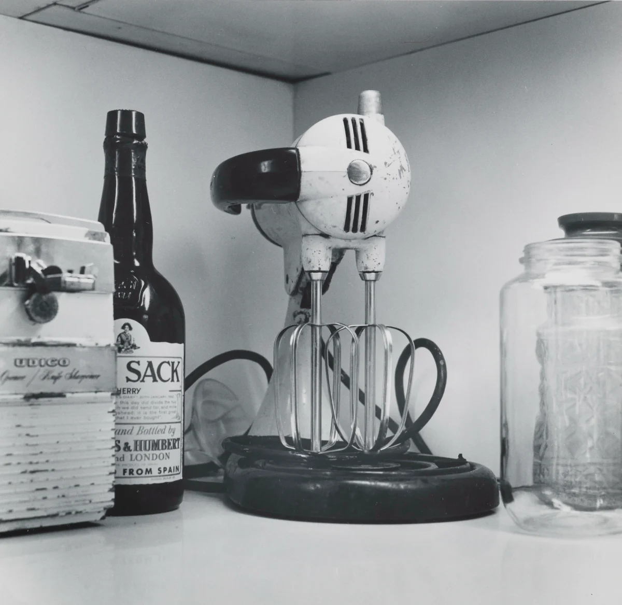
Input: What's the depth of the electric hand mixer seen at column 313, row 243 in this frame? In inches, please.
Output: roughly 40.3 inches
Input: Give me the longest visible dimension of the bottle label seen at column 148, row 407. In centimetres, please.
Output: roughly 11.8 centimetres
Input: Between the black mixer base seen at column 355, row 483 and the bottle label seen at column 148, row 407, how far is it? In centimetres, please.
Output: roughly 16.6 centimetres
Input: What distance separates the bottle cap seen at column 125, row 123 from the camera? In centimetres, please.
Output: roughly 100.1 centimetres
